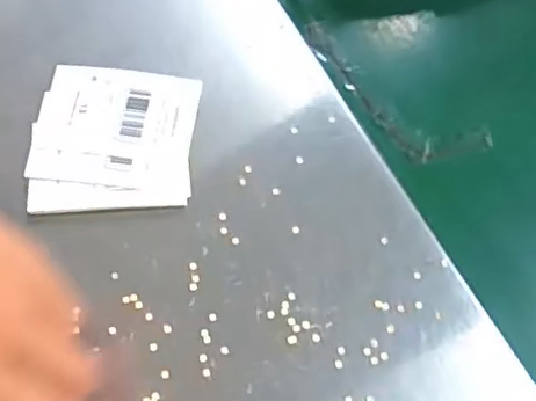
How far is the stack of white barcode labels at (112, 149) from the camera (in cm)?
35.2
